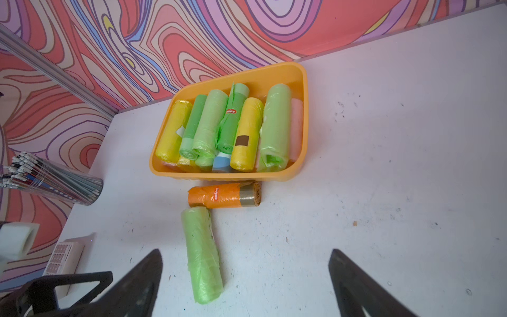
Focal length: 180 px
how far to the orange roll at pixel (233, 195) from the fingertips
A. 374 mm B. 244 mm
B.
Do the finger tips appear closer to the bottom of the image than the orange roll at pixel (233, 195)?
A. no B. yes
B.
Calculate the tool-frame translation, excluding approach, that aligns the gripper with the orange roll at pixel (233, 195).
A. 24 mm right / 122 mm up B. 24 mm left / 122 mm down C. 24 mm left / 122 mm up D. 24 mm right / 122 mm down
B.
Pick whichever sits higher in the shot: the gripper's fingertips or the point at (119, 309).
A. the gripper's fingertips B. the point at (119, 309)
A.
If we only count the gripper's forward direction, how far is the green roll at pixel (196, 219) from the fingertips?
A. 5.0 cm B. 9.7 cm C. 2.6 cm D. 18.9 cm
D.
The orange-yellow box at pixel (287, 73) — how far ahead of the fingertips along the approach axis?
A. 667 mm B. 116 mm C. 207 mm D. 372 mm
D.
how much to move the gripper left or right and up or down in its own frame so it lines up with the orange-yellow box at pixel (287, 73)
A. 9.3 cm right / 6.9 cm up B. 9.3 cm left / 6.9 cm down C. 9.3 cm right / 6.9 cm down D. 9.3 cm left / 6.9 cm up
A.
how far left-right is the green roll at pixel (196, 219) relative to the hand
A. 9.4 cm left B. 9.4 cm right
A.
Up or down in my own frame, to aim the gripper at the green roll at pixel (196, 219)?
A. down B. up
A.
